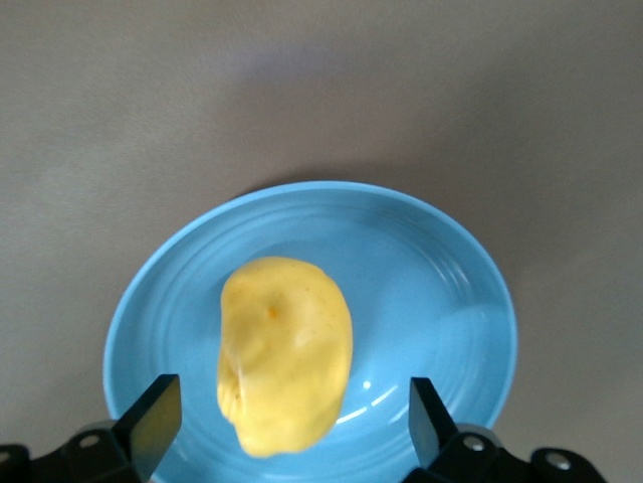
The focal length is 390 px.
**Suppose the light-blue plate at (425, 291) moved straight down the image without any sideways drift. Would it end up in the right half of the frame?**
yes

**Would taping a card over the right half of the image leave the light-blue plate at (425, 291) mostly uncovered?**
no

